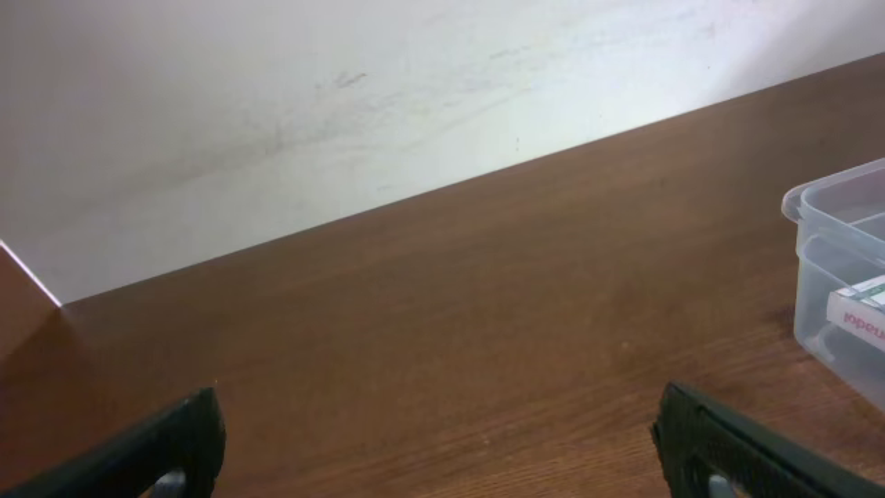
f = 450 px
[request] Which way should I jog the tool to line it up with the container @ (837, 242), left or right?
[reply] right
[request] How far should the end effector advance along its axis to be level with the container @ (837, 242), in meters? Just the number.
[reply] 0.127
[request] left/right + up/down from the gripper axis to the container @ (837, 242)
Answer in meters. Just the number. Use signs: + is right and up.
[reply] (0.193, -0.020)
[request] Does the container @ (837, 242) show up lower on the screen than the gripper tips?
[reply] no
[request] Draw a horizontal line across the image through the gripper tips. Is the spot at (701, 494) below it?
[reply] yes
